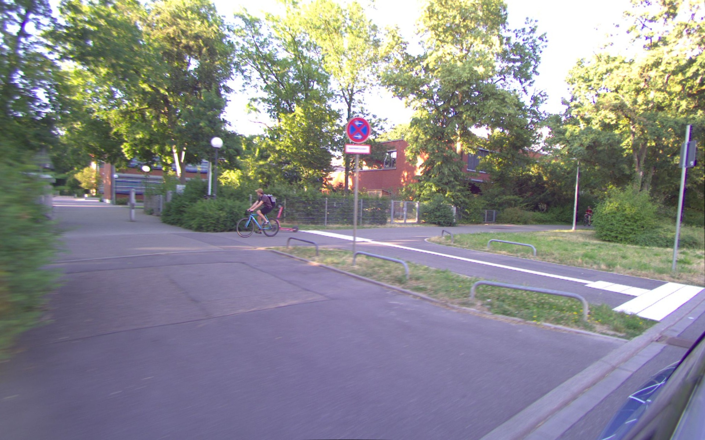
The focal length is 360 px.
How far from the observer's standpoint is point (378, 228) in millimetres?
18421

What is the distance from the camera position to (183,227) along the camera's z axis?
52.9 feet

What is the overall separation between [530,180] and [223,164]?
29.1 meters

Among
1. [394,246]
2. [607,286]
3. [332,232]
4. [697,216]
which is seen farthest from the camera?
[697,216]

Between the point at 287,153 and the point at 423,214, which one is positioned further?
the point at 287,153

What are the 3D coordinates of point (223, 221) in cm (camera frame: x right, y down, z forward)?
(-500, 22, 1463)

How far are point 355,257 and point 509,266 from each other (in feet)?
12.8

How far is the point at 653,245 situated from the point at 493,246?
7.02 metres

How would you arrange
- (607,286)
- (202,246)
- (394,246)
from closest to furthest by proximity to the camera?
(607,286)
(202,246)
(394,246)

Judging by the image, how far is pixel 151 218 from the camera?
851 inches

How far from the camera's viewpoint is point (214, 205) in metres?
15.1

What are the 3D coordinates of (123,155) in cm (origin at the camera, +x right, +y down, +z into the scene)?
(-2076, -540, 3378)

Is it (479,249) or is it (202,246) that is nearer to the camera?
(202,246)

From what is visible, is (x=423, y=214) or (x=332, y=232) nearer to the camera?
(x=332, y=232)

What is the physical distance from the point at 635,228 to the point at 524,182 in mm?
21942

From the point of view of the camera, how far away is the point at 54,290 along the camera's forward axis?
5.28 meters

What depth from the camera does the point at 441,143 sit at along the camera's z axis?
88.0 feet

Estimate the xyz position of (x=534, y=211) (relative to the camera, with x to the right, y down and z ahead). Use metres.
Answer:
(16.55, -0.41, 32.32)

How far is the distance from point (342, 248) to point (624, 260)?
26.0ft

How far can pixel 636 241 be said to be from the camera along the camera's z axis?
15542mm

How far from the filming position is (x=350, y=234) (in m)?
14.9

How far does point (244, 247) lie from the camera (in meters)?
10.3

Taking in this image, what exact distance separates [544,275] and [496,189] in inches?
1167
